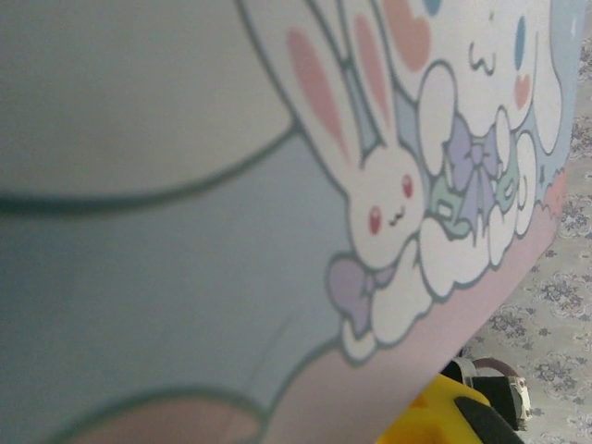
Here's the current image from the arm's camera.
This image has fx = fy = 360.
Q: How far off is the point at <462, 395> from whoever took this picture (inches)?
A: Looks like 2.5 in.
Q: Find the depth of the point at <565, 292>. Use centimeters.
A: Estimated at 51.9 cm.
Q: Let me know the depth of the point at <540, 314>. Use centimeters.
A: I'd estimate 53.2 cm.
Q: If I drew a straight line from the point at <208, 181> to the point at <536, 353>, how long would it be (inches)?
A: That's roughly 25.1 in.
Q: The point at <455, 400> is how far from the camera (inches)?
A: Roughly 2.4 in.
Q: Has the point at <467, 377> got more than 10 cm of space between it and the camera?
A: Yes
